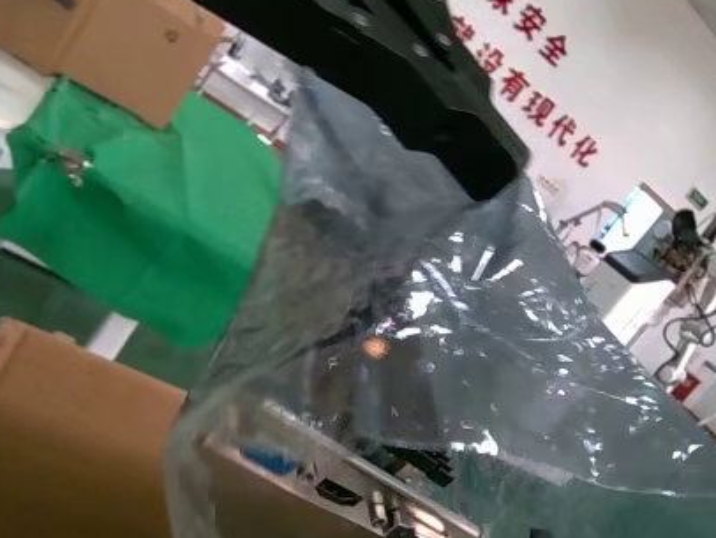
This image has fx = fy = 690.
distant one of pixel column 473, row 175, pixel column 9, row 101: Pixel column 9, row 101
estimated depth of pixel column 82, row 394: 40.3 cm
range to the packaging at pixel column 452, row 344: 16.4 cm
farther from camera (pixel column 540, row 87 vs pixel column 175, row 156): Pixel column 540, row 87
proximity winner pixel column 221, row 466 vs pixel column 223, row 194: Pixel column 221, row 466
